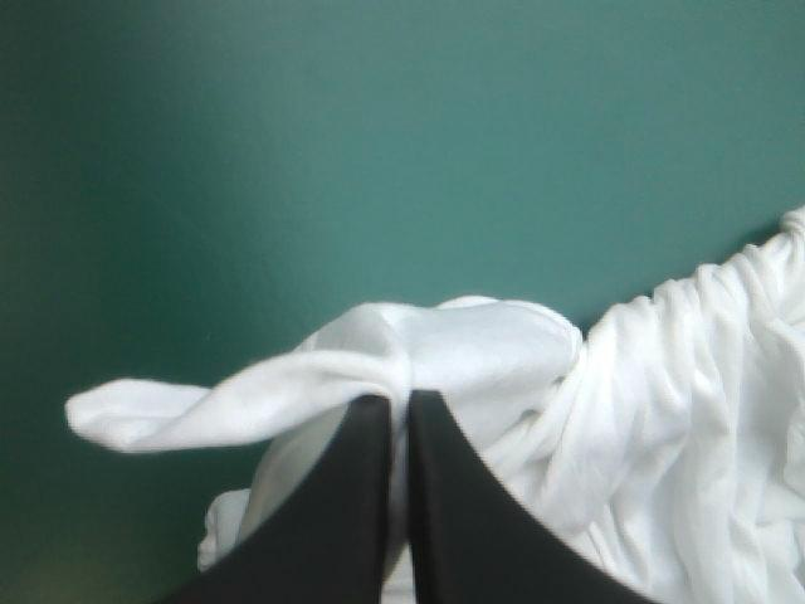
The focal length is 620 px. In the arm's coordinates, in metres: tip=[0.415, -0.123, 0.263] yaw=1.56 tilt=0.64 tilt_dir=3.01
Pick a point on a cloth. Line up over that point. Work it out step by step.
Cloth: pixel (649, 437)
Where the gripper would land: (370, 441)
Offset right in the image: about 0.122 m
Offset up in the image: about -0.001 m
Image right, in the arm's axes = (cos(yaw), sin(yaw)) = (cos(1.56), sin(1.56)) = (0.011, 1.000)
Image up, in the arm's axes = (-sin(yaw), cos(yaw)) = (-1.000, 0.011)
Move = offset right * image right + offset up * image up = 0.122 * (0.011, 1.000) + (-0.001) * (-1.000, 0.011) = (0.002, 0.122) m
Target = tip + move = (0.415, -0.123) + (0.002, 0.122) = (0.417, -0.001) m
Length of the move = sqrt(0.002^2 + 0.122^2) = 0.122 m
Lined up already (within 0.02 m)? 0.122 >= 0.02, so no
